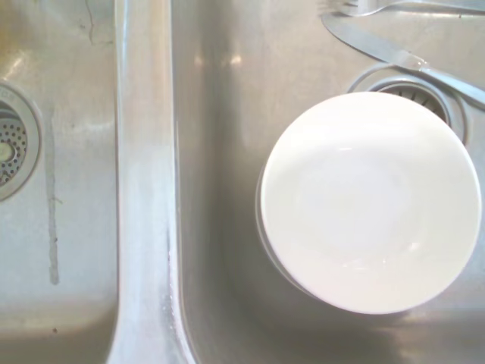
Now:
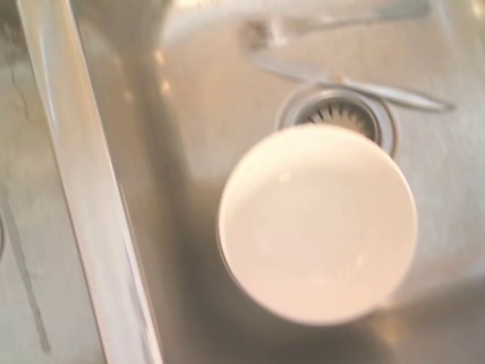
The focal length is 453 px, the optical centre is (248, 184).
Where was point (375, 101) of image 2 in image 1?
[450, 98]
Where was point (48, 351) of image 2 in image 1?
[55, 281]
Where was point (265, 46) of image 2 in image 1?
[348, 18]
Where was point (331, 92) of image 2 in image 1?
[406, 79]
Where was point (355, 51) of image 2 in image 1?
[439, 42]
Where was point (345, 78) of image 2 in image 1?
[423, 66]
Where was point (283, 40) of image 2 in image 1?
[367, 15]
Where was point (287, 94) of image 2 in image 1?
[359, 71]
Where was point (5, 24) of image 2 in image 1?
out of view
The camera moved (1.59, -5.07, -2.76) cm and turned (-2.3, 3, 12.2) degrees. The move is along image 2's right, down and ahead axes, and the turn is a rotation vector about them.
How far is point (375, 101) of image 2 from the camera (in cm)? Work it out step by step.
In image 1: (450, 98)
Lens distortion: small
Without the rotation = (450, 98) rotated by (2.3, -3, -12.2) degrees = (400, 43)
Shift in y = 43 - 101 = -58 px
Pixels from centre = 43 - 184 = -141 px
Depth = (focal length * move down - pixels from centre * move ahead) / shift = (453 * (-5.07) - (-141) * (-2.76)) / (-58) = (-2296.71 - 389.16) / (-58) = -2685.87 / (-58) = 46.3 cm
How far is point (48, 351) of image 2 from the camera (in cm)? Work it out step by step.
In image 1: (55, 281)
Lens distortion: small
Without the rotation = (55, 281) rotated by (2.3, -3, -12.2) degrees = (52, 306)
Shift in y = 306 - 351 = -45 px
Pixels from centre = 306 - 184 = 122 px
Depth = (focal length * move down - pixels from centre * move ahead) / shift = (453 * (-5.07) - 122 * (-2.76)) / (-45) = (-2296.71 - (-336.72)) / (-45) = -1959.99 / (-45) = 43.6 cm
